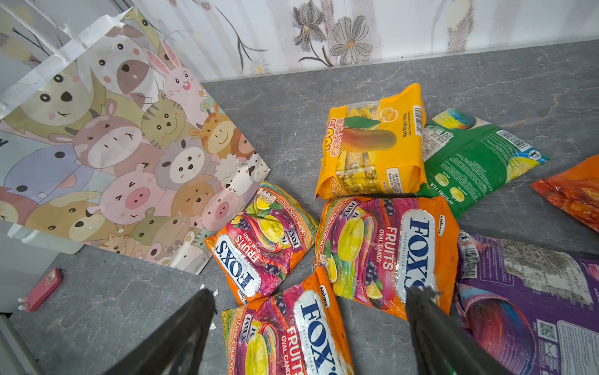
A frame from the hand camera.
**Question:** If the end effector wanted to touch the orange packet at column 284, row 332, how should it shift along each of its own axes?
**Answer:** Left by 2.5 cm, down by 16.3 cm, forward by 7.9 cm.

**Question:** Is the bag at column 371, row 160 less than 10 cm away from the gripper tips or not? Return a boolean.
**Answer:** False

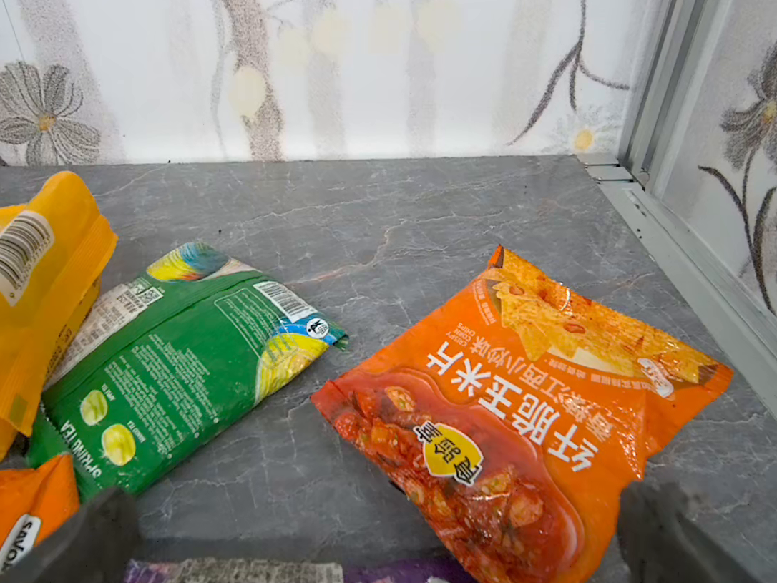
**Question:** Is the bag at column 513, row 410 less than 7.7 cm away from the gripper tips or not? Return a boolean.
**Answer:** False

